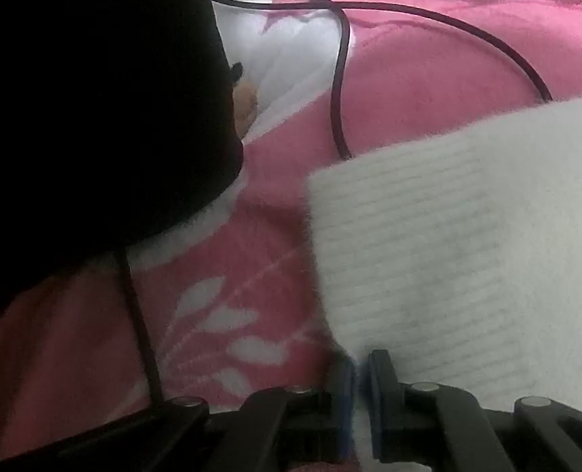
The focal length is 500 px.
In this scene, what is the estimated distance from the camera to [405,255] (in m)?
0.144

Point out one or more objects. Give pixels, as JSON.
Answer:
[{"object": "black cable", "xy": [341, 57]}]

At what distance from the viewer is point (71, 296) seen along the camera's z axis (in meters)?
0.185

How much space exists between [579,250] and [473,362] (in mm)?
47

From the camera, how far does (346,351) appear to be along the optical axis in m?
0.140

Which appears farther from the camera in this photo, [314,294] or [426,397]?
[314,294]

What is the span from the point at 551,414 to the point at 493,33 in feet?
0.677

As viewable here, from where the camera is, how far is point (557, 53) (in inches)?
8.26

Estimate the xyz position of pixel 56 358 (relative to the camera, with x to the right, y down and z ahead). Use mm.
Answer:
(-90, 44, 171)

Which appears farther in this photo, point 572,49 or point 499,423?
point 572,49

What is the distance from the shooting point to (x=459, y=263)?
0.137 metres

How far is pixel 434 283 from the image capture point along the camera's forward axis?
139 mm

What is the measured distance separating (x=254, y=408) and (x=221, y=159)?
12.4 cm

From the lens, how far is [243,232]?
0.614 feet

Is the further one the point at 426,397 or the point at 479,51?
the point at 479,51

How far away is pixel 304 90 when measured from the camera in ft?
0.738

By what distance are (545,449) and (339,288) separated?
0.086 m

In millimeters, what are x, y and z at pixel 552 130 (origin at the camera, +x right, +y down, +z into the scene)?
(85, -36, 147)
